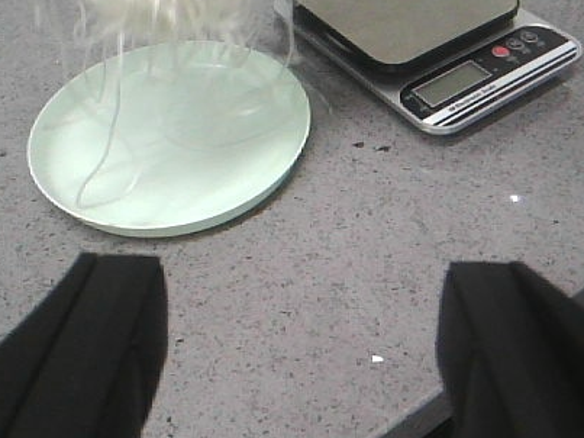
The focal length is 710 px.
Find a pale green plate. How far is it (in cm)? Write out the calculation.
Position in the image: (210, 125)
Edge pixels: (29, 139), (306, 139)
Span in pixels = 306 - 29 = 277 px
Physical span: about 17.9 cm
Depth = focal length * physical span / span in pixels = 710 * 17.9 / 277 = 45.9 cm
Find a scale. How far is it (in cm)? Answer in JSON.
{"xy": [439, 41], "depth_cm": 49.4}
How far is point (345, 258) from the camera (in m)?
0.404
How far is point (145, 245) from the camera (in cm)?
41.6
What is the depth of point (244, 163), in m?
0.452
